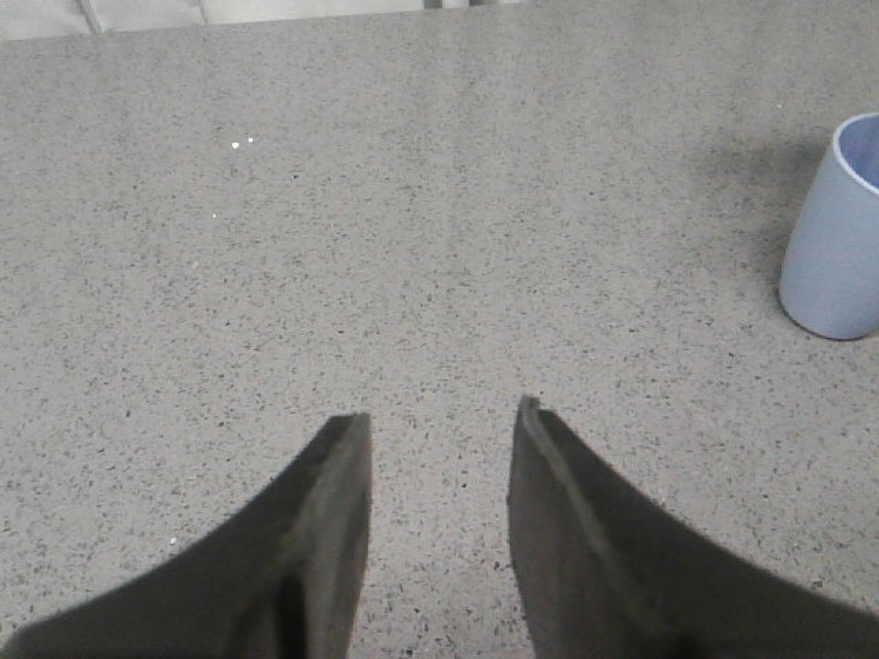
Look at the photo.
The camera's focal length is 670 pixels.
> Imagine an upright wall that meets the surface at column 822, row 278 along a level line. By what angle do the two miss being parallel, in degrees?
8 degrees
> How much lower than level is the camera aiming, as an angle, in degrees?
52 degrees
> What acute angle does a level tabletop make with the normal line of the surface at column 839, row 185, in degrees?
8 degrees
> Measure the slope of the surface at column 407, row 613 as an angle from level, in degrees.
0 degrees
